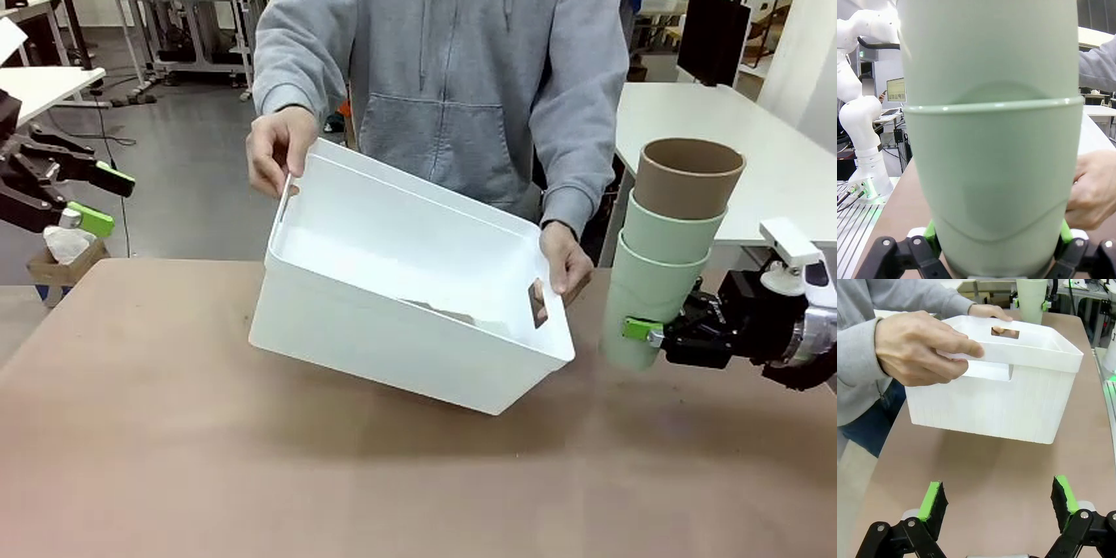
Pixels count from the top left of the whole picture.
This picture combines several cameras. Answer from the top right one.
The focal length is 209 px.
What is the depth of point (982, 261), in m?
0.076
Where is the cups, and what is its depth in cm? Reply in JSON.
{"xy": [992, 144], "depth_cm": 5.7}
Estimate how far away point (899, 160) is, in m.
2.464
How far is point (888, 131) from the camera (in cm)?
253.1
